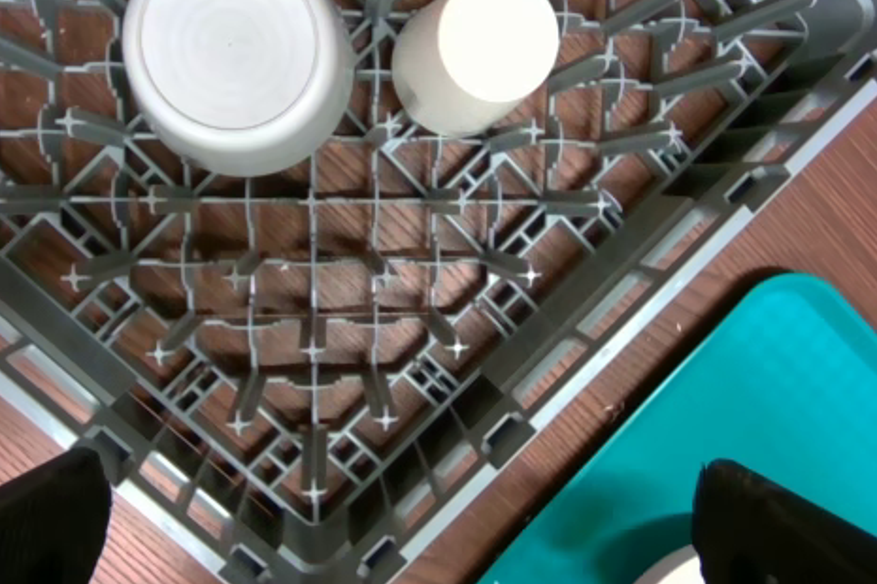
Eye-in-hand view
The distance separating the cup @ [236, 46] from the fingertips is 24.2cm.
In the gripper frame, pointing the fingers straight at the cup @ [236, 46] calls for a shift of 7.6cm left and 4.0cm up.
